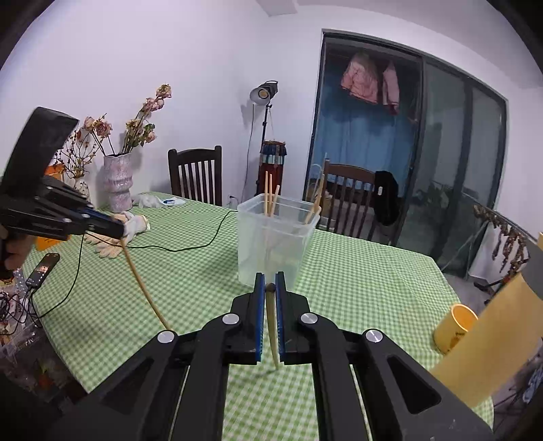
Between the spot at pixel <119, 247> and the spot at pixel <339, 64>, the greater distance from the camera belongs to the spot at pixel <339, 64>.
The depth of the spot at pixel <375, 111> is 2.45 m.
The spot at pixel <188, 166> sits 1.02 m from the camera.
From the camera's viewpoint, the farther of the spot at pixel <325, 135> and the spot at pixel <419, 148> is the spot at pixel <325, 135>.
